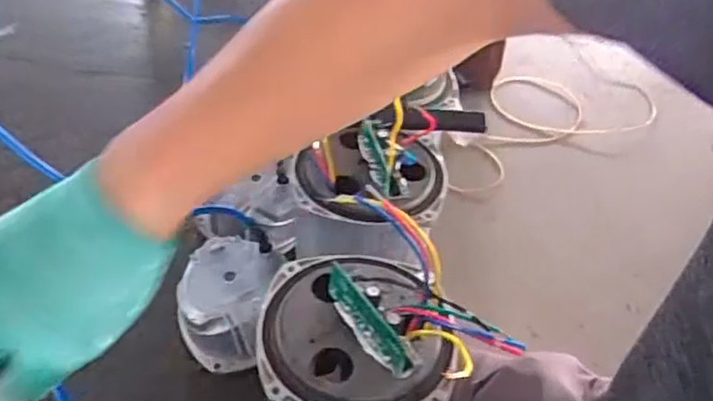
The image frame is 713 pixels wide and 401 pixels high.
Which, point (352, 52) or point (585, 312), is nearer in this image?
point (352, 52)

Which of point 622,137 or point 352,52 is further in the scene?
point 622,137

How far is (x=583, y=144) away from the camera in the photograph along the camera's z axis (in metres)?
2.537

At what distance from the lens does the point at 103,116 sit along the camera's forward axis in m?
1.061

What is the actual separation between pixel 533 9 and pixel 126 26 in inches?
38.37

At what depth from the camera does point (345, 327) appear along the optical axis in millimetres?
428

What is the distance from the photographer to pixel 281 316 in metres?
0.440

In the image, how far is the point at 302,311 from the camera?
0.441 metres

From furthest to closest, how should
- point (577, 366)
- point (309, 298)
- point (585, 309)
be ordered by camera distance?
1. point (585, 309)
2. point (577, 366)
3. point (309, 298)

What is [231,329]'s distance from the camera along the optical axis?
619 mm

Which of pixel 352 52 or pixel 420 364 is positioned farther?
pixel 420 364

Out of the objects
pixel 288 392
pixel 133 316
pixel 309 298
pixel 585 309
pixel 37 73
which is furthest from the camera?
pixel 585 309

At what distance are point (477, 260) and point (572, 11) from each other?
2.035 metres

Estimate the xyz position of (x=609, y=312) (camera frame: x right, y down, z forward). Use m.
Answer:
(0.922, 0.408, 2.312)

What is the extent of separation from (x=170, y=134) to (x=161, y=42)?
90.1cm

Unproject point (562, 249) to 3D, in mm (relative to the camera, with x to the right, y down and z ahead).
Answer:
(762, 180, 2353)

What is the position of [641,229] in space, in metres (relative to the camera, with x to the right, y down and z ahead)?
(1.075, 0.108, 2.401)

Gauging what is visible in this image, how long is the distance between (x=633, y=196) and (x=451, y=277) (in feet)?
2.625

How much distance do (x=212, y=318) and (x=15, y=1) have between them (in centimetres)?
93.8

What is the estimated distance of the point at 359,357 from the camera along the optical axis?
41.4cm

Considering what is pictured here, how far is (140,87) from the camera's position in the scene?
106.2 cm

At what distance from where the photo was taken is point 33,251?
0.271 m

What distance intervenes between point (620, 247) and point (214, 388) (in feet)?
6.740
